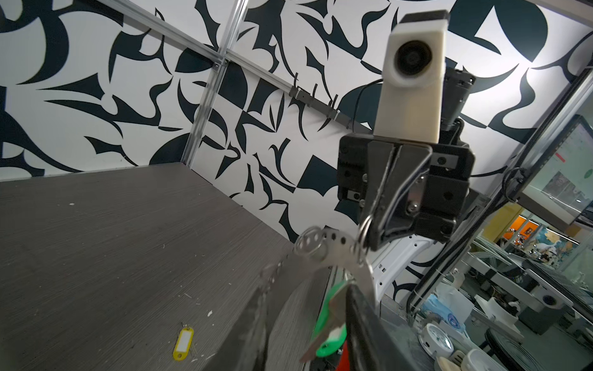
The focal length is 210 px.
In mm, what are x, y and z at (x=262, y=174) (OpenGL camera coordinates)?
(-134, 42, -856)

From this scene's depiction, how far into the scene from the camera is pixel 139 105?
664 millimetres

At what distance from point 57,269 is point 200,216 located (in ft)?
1.006

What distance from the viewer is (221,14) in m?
0.729

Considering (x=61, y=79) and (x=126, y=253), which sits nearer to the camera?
(x=126, y=253)

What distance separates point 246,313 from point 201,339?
40.7 centimetres

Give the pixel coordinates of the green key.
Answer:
[322, 319]

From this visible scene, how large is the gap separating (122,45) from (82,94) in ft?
0.485

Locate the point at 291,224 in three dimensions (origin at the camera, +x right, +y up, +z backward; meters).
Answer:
(-0.017, -0.144, -0.851)

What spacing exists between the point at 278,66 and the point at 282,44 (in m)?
0.070

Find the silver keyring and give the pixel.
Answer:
(184, 326)

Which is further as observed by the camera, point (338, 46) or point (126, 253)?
point (338, 46)

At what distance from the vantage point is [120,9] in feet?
1.588

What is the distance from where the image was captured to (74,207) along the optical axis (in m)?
0.497

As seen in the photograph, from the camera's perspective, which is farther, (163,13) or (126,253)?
(163,13)

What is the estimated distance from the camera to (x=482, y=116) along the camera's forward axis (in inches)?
23.37

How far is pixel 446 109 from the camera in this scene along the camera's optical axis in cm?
19.6

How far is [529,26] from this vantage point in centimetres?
52.8

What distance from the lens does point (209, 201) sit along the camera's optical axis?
0.755 m
